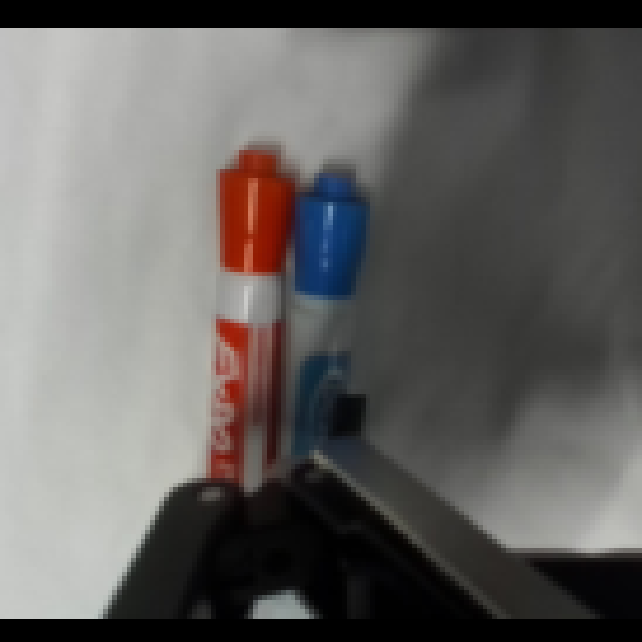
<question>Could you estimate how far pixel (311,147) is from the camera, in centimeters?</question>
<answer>About 14.6 cm.</answer>
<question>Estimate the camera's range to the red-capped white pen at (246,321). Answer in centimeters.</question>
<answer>About 14.7 cm.</answer>
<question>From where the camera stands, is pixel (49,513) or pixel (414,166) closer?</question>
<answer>Pixel (414,166).</answer>
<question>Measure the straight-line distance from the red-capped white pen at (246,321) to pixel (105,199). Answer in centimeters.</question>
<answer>About 4.8 cm.</answer>
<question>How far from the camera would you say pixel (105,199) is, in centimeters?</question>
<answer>About 15.6 cm.</answer>
